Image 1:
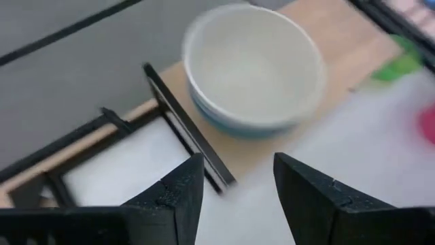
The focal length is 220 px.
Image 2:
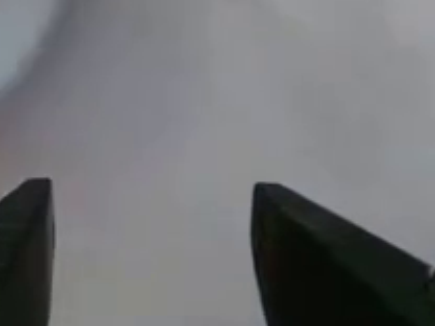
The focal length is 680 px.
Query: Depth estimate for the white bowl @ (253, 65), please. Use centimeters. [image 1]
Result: 26.5cm
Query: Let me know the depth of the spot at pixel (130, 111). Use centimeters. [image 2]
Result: 26.4cm
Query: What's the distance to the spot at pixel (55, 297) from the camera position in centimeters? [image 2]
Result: 26.9cm
